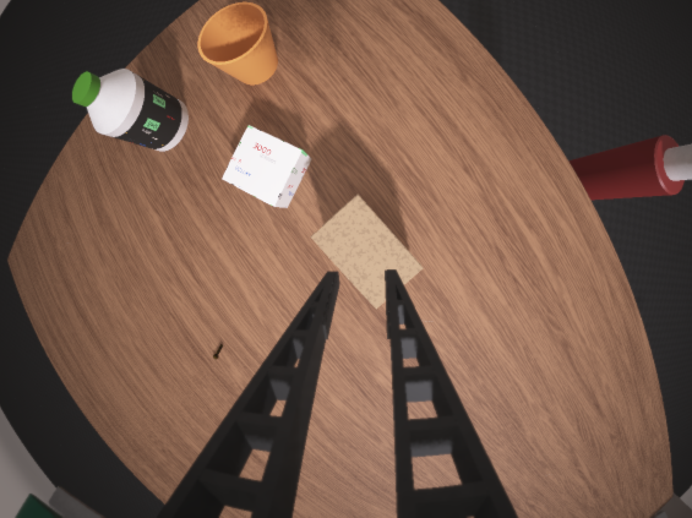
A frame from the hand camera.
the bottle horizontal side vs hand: left
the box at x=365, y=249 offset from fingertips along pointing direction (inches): 4.0
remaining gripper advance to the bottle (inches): 4.6
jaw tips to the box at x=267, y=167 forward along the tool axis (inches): 6.1
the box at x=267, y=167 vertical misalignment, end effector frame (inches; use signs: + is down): -1.1
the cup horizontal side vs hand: left
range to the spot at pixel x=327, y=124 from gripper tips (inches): 9.1
